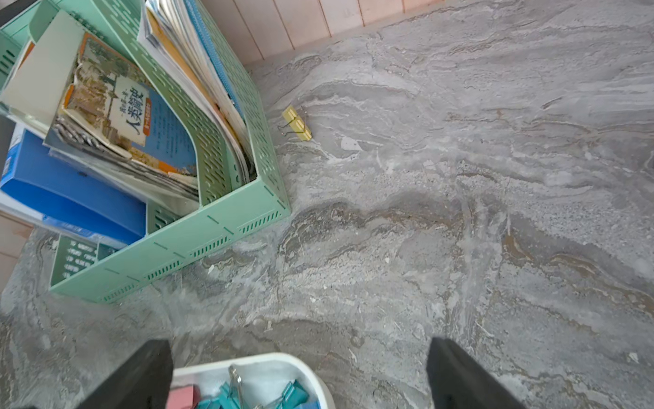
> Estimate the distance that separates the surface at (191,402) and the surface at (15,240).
The distance is about 25 inches.
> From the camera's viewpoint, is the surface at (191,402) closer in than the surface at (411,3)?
Yes.
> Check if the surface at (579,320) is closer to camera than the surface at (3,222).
Yes.
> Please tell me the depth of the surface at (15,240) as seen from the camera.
25 inches, roughly.
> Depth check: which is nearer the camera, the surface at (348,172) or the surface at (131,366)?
Closer: the surface at (131,366)
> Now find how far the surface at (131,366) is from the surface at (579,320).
Approximately 14 inches.
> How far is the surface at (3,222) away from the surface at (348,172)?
Just about 30 inches.
